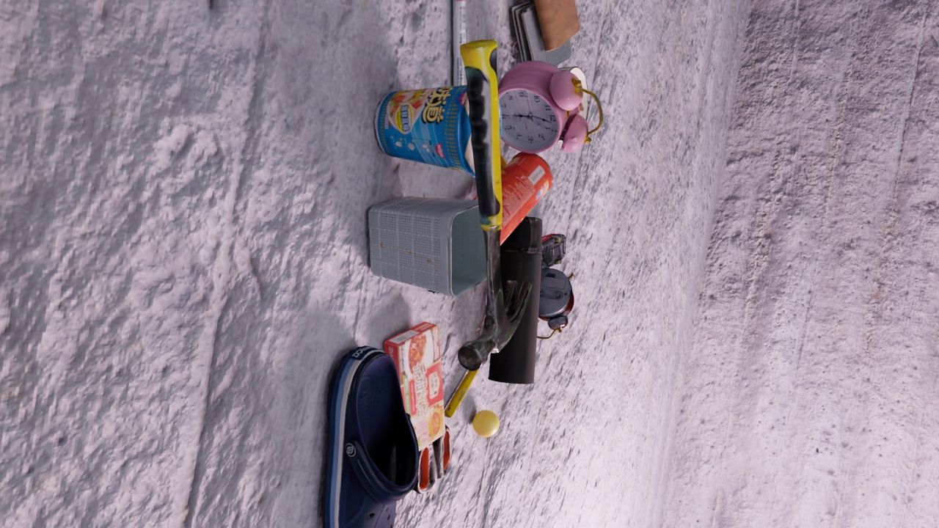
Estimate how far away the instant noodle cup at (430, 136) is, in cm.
70.8
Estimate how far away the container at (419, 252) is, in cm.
73.0
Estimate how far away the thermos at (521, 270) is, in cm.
98.3
